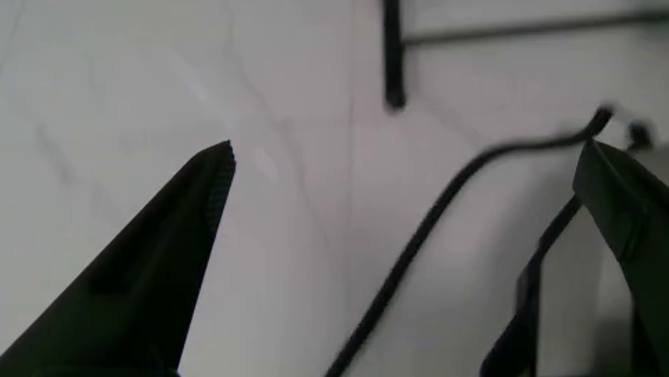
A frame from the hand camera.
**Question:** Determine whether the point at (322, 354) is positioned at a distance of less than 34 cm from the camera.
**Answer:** no

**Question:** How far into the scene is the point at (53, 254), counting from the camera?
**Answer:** Roughly 83.0 cm.

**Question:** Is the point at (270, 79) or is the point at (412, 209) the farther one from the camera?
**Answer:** The point at (270, 79) is further.

